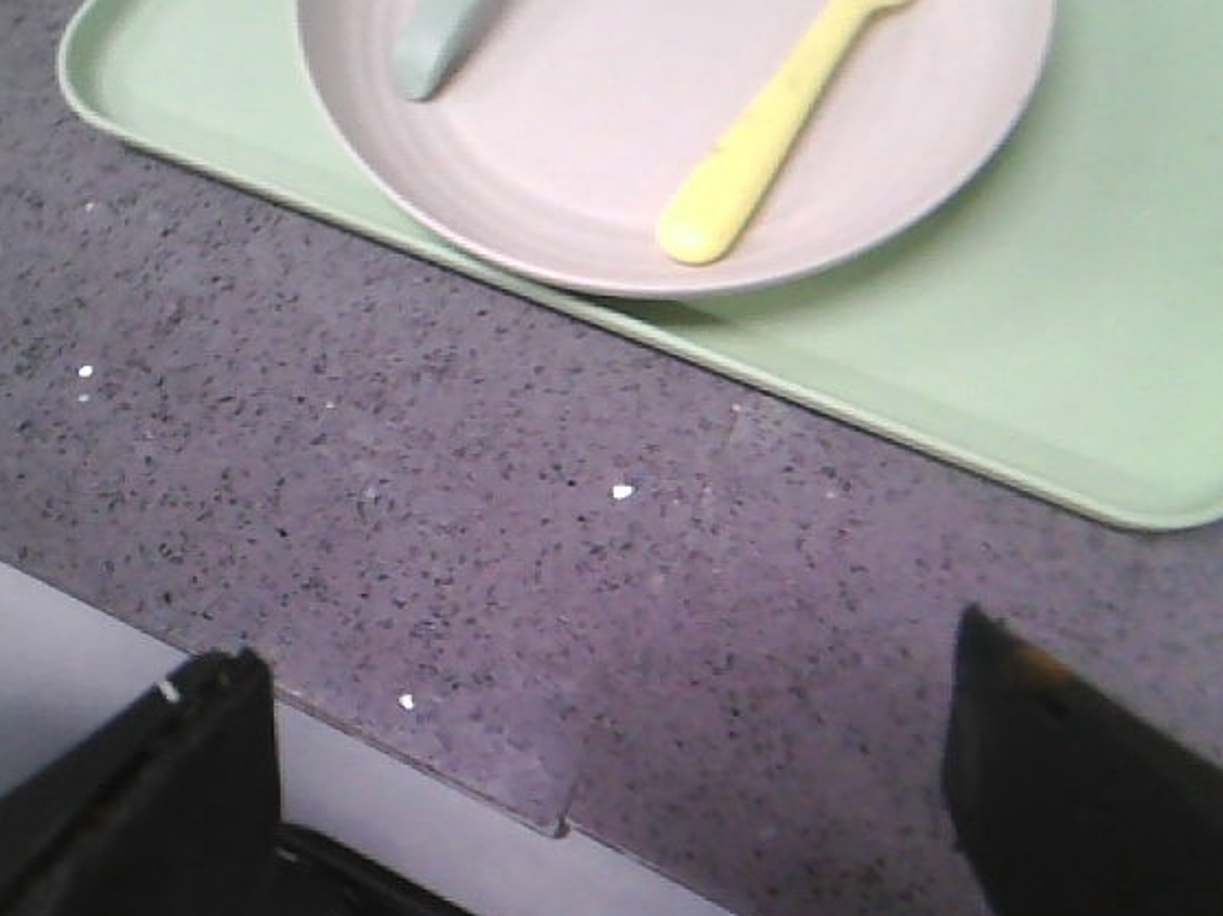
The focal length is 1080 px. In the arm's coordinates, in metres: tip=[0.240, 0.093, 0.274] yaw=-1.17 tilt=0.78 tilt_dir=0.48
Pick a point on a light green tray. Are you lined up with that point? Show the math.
Light green tray: at (1075, 334)
Where the gripper would land if lowered straight down: (659, 830)
Gap right in the image: about 0.121 m
Gap up in the image: about 0.128 m
Image right, in the arm's axes = (cos(yaw), sin(yaw)) = (cos(-1.17), sin(-1.17)) = (0.390, -0.921)
Image up, in the arm's axes = (-sin(yaw), cos(yaw)) = (0.921, 0.390)
Move = gap right * image right + gap up * image up = 0.121 * (0.390, -0.921) + 0.128 * (0.921, 0.390) = (0.165, -0.062) m
Target = tip + move = (0.240, 0.093) + (0.165, -0.062) = (0.405, 0.031) m
Distance to move = sqrt(0.165^2 + (-0.062)^2) = 0.176 m
Lined up (within 0.02 m)? 0.176 >= 0.02, so no
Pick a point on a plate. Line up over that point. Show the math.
Plate: at (625, 49)
Where the gripper would land if lowered straight down: (659, 830)
Gap right in the image: about -0.001 m
Gap up in the image: about 0.236 m
Image right, in the arm's axes = (cos(yaw), sin(yaw)) = (cos(-1.17), sin(-1.17)) = (0.390, -0.921)
Image up, in the arm's axes = (-sin(yaw), cos(yaw)) = (0.921, 0.390)
Move = gap right * image right + gap up * image up = -0.001 * (0.390, -0.921) + 0.236 * (0.921, 0.390) = (0.217, 0.093) m
Target = tip + move = (0.240, 0.093) + (0.217, 0.093) = (0.457, 0.186) m
Distance to move = sqrt(0.217^2 + 0.093^2) = 0.236 m
Already lined up (within 0.02 m)? 0.236 >= 0.02, so no
